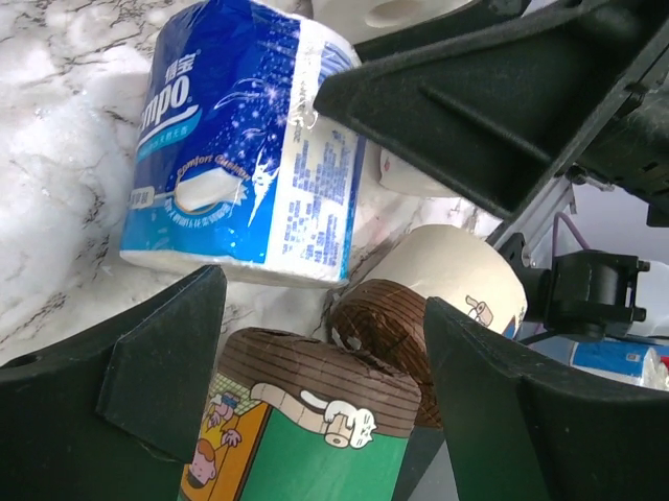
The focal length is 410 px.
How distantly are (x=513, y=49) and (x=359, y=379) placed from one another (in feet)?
0.490

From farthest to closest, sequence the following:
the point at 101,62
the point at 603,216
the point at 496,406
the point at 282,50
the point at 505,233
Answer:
the point at 603,216 > the point at 505,233 > the point at 101,62 > the point at 282,50 > the point at 496,406

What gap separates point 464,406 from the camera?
10.9 cm

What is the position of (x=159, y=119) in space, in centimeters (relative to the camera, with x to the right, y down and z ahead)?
(-7.2, -5.5, 16.4)

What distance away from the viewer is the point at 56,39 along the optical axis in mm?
196

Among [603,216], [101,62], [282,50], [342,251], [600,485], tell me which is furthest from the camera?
[603,216]

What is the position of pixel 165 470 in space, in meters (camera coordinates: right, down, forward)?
(-0.039, 0.049, 0.092)

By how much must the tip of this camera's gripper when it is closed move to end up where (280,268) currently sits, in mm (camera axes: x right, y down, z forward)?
(-16, -14, 10)

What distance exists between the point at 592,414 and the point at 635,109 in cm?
14.7

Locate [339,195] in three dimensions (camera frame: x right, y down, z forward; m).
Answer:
(0.001, -0.027, 0.183)

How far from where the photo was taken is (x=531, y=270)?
1.509 feet

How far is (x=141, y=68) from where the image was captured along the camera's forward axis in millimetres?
222

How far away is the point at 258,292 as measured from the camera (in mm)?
275

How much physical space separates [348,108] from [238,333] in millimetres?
134

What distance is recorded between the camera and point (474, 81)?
0.132 m

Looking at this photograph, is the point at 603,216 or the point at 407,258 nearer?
the point at 407,258

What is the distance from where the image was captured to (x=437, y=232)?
0.318 metres

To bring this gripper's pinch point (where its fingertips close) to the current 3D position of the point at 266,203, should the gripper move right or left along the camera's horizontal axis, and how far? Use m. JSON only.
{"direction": "left", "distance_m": 0.021}

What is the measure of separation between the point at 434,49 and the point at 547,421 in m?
0.110

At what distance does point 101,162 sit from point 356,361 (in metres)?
0.166

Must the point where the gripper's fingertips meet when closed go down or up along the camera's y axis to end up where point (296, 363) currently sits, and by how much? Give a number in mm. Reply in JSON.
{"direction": "down", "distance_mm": 32}

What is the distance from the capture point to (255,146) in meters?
0.156

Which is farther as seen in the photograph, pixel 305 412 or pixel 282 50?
pixel 305 412

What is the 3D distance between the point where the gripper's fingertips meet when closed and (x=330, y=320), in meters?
0.165

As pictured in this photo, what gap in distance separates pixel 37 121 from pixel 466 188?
0.196 meters

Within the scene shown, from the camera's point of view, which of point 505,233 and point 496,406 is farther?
point 505,233

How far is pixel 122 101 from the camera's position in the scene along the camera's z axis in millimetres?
216
